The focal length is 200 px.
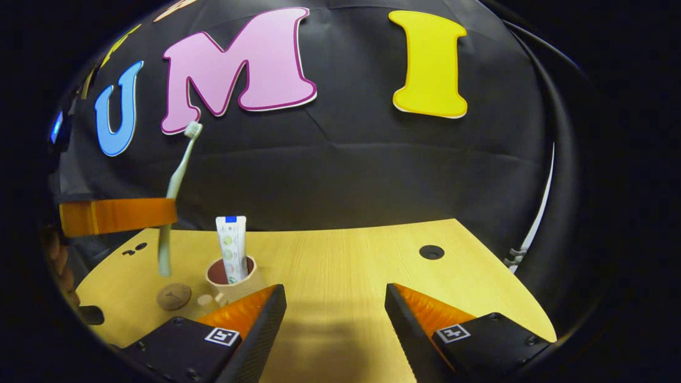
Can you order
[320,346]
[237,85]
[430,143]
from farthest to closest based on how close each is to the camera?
[430,143], [237,85], [320,346]

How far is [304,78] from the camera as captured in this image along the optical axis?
313 millimetres

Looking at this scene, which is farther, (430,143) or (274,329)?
(430,143)

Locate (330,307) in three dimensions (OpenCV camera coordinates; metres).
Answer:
(-0.013, 0.195, 0.249)

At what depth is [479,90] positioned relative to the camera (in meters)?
0.319

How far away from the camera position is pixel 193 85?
0.886 feet

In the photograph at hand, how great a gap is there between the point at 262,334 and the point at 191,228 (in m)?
0.622

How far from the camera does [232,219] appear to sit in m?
0.255

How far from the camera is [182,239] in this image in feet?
1.487

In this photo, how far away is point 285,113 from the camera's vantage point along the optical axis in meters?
0.344

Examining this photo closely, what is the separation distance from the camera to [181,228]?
0.503 m

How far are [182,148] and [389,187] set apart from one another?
1.625 ft

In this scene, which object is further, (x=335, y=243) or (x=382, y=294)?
(x=335, y=243)

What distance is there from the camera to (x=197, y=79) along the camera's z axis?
26.7 centimetres

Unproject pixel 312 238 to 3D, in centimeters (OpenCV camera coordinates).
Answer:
(-6.7, 12.8, 46.9)

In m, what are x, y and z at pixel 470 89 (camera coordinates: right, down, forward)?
(0.293, -0.263, 0.320)

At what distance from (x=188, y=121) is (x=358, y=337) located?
1.736 ft

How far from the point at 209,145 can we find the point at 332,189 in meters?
0.297

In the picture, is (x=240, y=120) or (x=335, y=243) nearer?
(x=240, y=120)

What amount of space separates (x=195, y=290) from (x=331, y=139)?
0.435 m

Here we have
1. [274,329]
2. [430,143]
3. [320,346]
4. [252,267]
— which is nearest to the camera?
[274,329]

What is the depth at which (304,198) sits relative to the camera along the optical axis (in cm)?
44.9

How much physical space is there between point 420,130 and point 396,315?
1.260 ft
